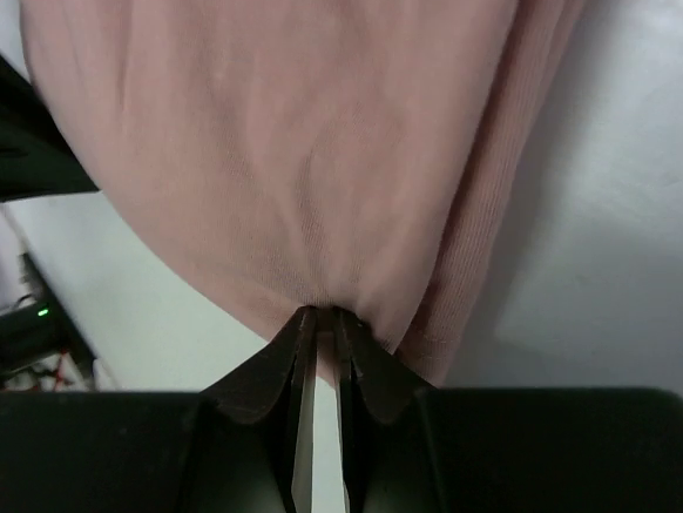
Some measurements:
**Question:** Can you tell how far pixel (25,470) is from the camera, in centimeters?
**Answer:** About 3.0cm from the camera.

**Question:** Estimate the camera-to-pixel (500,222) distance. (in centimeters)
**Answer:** Maybe 11.0cm.

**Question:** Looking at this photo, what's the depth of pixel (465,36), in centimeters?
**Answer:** Roughly 9.6cm from the viewpoint.

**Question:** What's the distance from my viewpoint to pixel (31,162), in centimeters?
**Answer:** Somewhere near 22.6cm.

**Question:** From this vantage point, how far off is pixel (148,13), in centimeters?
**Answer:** 16.3cm.

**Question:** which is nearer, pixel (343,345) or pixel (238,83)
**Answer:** The nearer one is pixel (343,345).

